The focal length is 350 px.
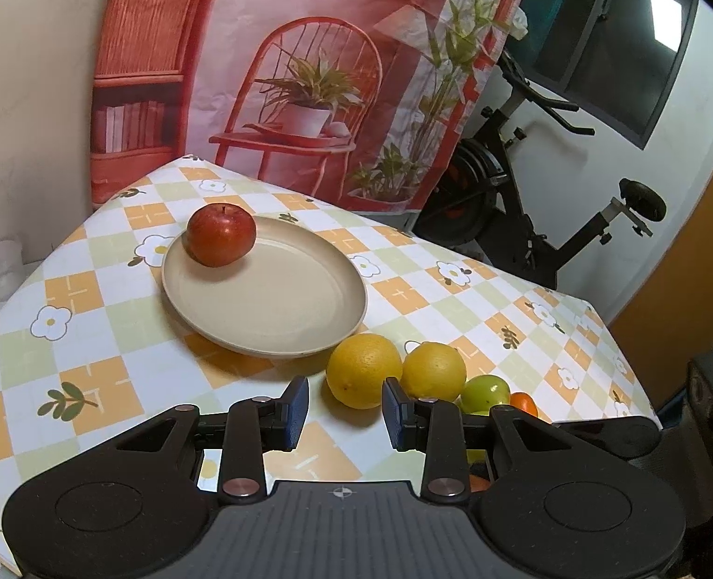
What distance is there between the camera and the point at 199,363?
24.6cm

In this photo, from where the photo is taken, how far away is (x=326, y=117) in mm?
863

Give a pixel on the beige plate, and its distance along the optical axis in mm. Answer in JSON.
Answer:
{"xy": [276, 332], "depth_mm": 294}

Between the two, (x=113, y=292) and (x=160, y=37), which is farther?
(x=160, y=37)

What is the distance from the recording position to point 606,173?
1160 millimetres

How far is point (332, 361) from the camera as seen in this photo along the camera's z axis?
0.822 ft

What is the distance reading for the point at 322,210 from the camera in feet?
1.692

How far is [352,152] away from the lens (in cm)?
101.2

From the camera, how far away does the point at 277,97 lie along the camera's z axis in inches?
28.90

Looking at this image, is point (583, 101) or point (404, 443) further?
point (583, 101)

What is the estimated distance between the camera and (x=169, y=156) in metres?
0.648

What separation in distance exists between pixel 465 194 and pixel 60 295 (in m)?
1.422

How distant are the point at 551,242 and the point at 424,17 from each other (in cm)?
109.9

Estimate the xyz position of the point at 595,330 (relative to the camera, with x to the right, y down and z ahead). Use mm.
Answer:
(472, 75, 568)

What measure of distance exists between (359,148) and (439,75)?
38.7 centimetres

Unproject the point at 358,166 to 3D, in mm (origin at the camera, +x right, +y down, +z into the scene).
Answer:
(7, -392, 1072)

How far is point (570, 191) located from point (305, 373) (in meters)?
1.523

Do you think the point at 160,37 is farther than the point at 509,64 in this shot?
No
